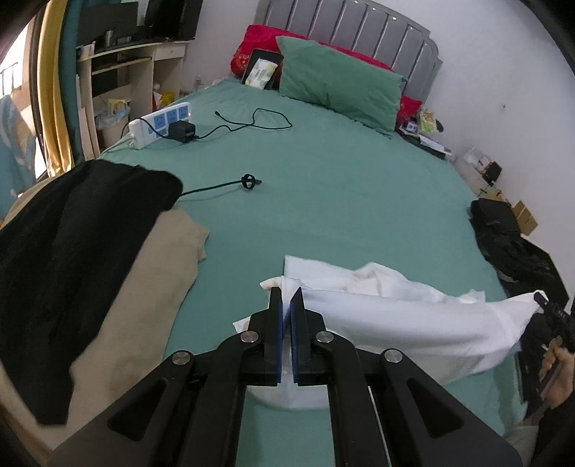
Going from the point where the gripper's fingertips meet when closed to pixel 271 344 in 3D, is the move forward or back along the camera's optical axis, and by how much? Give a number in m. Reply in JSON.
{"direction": "back", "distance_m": 0.058}

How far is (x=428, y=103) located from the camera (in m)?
1.357

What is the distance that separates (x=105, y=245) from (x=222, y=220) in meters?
0.190

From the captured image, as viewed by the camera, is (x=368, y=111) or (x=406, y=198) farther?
(x=368, y=111)

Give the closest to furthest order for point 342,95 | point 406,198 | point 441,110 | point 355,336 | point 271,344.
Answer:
point 271,344 < point 355,336 < point 406,198 < point 342,95 < point 441,110

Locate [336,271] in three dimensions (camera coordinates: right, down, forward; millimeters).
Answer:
(73, 51, 306)

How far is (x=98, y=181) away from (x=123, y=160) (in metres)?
0.234

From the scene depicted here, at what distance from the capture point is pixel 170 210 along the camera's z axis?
25.2 centimetres

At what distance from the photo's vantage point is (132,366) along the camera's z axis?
0.135m

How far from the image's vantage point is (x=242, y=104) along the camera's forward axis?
729mm

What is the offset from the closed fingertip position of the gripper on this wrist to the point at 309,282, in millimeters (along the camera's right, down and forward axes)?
(32, 26, 154)

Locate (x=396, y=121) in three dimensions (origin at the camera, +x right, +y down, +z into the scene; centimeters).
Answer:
(62.1, -63.5, 100.8)

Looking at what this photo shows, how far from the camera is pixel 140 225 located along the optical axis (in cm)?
19.8

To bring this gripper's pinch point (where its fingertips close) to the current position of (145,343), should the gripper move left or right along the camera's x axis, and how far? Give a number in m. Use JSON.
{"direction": "left", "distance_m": 0.132}

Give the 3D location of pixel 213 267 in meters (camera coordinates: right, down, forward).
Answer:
(-0.092, 0.041, 0.276)

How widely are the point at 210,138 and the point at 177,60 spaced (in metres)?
1.349

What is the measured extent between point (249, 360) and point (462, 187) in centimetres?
123.5

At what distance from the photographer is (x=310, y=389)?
0.628ft

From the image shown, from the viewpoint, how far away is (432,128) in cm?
102.2

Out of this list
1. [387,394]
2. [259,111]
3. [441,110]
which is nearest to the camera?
[387,394]

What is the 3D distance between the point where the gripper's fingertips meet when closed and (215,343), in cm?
13.8

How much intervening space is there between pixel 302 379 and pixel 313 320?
3.1 cm

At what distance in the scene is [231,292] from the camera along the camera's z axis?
260 mm

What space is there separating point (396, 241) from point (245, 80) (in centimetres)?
110.6

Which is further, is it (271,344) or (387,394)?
(271,344)

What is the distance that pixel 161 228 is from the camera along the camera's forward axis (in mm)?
221

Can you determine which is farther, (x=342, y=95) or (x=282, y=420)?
(x=342, y=95)
